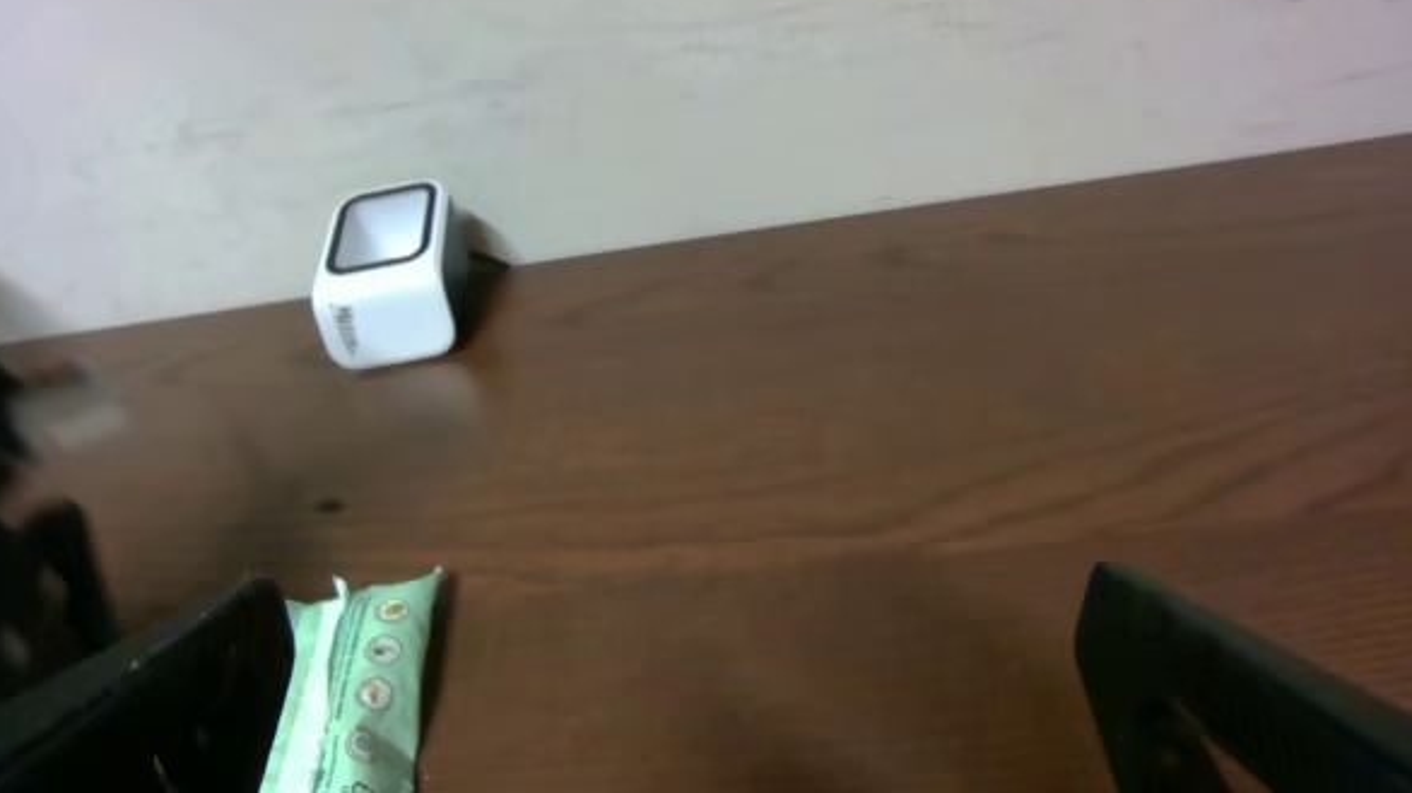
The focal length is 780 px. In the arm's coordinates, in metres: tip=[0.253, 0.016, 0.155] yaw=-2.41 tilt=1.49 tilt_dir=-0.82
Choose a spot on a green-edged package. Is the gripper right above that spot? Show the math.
Green-edged package: pixel (350, 724)
Where the gripper would land: below the picture
Offset right in the picture ≈ -0.139 m
Offset up in the picture ≈ 0.100 m
Picture right, in the arm's axes = (cos(yaw), sin(yaw)) = (cos(-2.41), sin(-2.41)) = (-0.744, -0.668)
Picture up, in the arm's axes = (-sin(yaw), cos(yaw)) = (0.668, -0.744)
Move = offset right × picture right + offset up × picture up = -0.139 × (-0.744, -0.668) + 0.100 × (0.668, -0.744) = (0.170, 0.018) m
New position = tip + move = (0.253, 0.016) + (0.170, 0.018) = (0.423, 0.034) m
Length of the move = √(0.170² + 0.018²) = 0.171 m
Lined up (within 0.02 m)? 0.171 ≥ 0.02, so no
